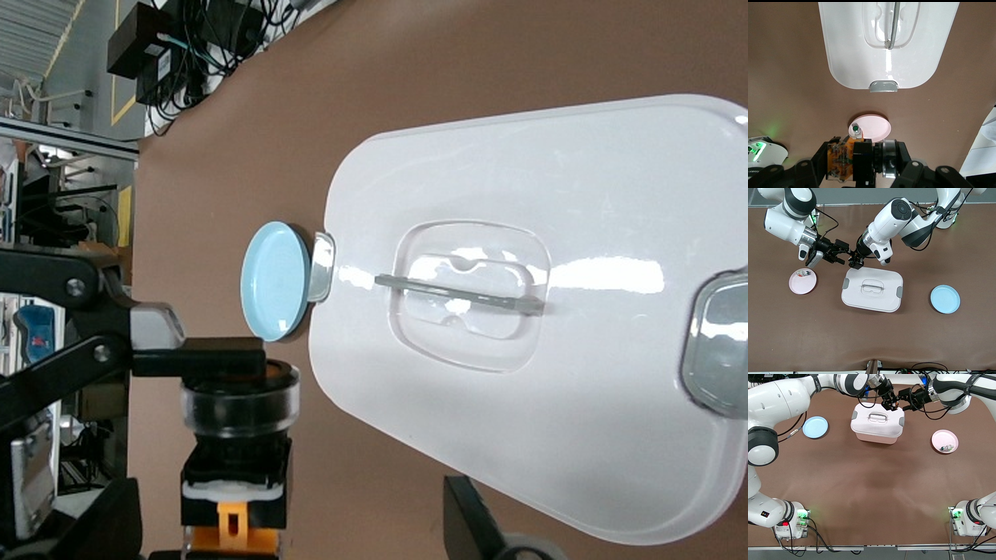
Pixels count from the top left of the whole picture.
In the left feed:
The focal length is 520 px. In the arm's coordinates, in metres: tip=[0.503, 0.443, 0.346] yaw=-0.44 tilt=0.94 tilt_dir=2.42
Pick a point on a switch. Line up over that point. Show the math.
Switch: pixel (235, 503)
Where the gripper would land: (582, 428)
Offset right in the picture ≈ -0.046 m
Offset up in the picture ≈ -0.016 m
Picture right, in the arm's axes = (cos(yaw), sin(yaw)) = (cos(-0.44), sin(-0.44)) = (0.905, -0.426)
Picture up, in the arm's axes = (-sin(yaw), cos(yaw)) = (0.426, 0.905)
Move = offset right × picture right + offset up × picture up = -0.046 × (0.905, -0.426) + (-0.016) × (0.426, 0.905) = (-0.048, 0.005) m
Target = tip + move = (0.503, 0.443) + (-0.048, 0.005) = (0.455, 0.448) m
Length of the move = √((-0.048)² + 0.005²) = 0.048 m
Lined up before the move (within 0.02 m)? 0.048 ≥ 0.02, so no
